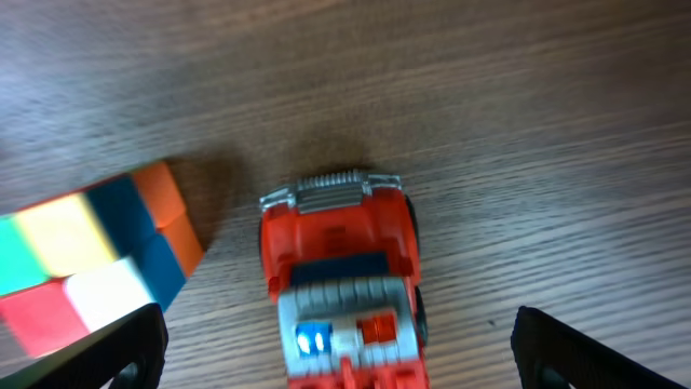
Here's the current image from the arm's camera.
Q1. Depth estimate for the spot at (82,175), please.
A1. I'd say 154 millimeters.

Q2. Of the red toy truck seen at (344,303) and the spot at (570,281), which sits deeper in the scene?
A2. The spot at (570,281) is more distant.

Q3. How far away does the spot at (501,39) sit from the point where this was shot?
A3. It's roughly 144 millimeters from the lens.

